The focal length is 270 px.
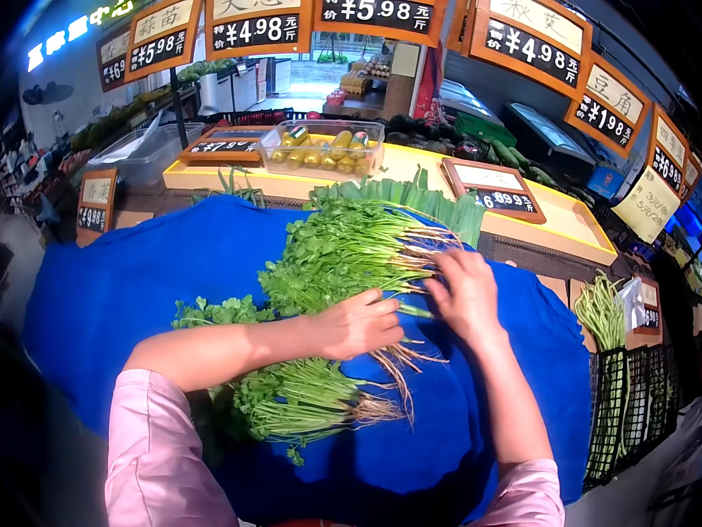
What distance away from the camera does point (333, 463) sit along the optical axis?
0.325 meters

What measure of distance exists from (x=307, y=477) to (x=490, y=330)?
334 mm

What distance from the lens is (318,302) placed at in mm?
418

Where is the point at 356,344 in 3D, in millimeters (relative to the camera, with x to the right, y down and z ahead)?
(6, 100, 324)

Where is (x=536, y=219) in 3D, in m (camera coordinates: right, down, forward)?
(0.502, -0.120, 0.599)

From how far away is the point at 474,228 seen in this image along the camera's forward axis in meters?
0.538

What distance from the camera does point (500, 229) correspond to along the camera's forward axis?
569 millimetres

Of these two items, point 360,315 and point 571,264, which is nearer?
point 360,315

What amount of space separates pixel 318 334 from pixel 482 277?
0.210 meters

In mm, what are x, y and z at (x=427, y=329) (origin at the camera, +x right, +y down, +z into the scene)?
(119, 104, 402)

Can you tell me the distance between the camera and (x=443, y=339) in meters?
0.393

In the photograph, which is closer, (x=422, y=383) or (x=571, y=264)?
(x=422, y=383)

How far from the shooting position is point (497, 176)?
69.1 centimetres

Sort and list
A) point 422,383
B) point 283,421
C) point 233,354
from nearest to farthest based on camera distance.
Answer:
point 233,354 < point 283,421 < point 422,383

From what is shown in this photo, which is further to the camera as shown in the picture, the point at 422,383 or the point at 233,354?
the point at 422,383

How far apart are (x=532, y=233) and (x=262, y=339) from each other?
65.7 centimetres

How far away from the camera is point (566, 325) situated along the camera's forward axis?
496 millimetres

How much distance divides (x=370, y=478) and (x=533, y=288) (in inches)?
21.58

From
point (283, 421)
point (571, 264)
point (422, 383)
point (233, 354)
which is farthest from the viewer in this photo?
point (571, 264)

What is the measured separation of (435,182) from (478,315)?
20.12 inches

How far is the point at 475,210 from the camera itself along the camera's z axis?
1.755 feet

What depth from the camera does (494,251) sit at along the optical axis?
58.0cm

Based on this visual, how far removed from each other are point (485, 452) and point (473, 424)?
0.071 metres
